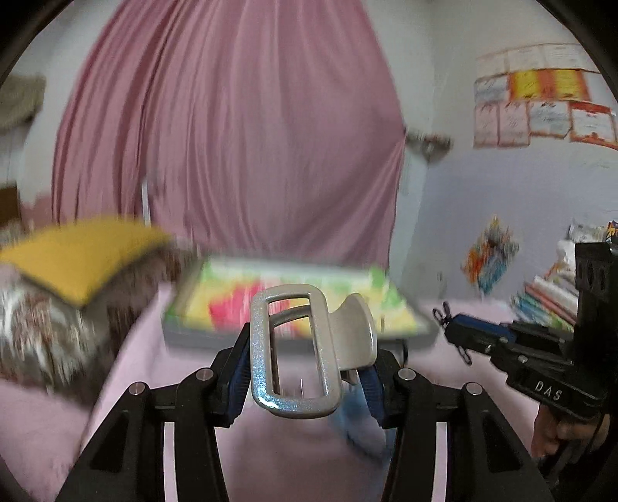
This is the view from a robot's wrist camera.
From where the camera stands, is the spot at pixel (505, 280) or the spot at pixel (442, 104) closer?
the spot at pixel (505, 280)
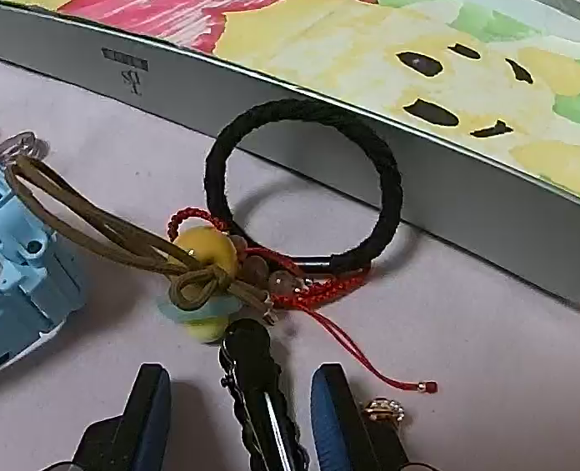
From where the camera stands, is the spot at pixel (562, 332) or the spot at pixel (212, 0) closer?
the spot at pixel (562, 332)
